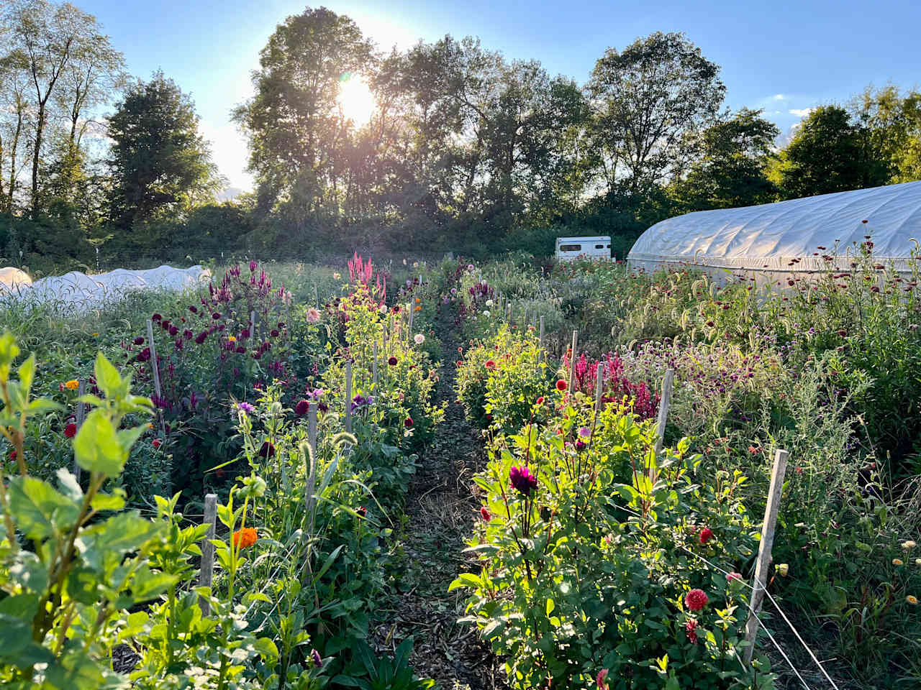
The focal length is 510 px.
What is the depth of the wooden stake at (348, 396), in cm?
255.9
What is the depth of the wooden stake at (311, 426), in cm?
183.8
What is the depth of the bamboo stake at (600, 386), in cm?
245.9
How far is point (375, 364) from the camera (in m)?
3.27
